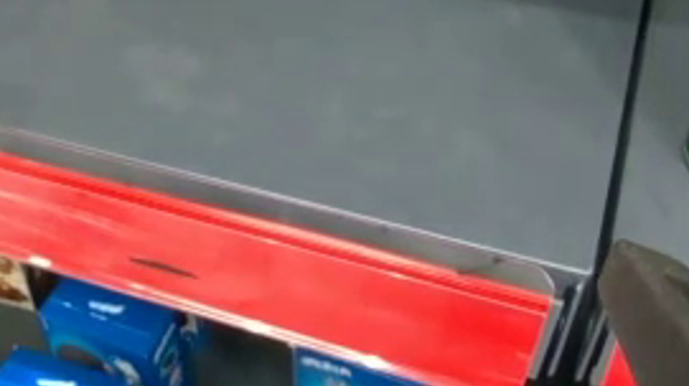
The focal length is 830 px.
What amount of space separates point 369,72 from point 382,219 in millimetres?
75

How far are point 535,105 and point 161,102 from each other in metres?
0.134

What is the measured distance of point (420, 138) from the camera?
0.297 m

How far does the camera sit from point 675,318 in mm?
107

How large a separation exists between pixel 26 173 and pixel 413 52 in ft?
0.499

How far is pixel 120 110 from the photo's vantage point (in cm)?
30.8

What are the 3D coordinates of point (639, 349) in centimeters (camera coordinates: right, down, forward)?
(3.9, 2.1, 11.6)

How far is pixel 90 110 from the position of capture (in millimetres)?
308

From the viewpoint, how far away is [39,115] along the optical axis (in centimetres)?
30.5

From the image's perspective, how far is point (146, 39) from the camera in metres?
0.338

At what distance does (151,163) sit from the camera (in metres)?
0.287

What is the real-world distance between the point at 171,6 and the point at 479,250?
174mm

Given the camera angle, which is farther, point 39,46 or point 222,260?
point 39,46

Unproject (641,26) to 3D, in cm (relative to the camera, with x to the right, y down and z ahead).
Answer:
(11.3, -6.3, 34.8)

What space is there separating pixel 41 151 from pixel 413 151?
0.436 feet

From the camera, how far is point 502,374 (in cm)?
26.2

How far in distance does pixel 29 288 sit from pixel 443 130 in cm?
49.5

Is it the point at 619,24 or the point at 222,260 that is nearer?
the point at 222,260

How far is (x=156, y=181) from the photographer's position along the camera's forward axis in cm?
28.7

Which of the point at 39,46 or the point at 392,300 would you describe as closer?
the point at 392,300

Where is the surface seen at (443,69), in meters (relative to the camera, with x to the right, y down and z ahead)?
(0.035, -0.045, 0.324)
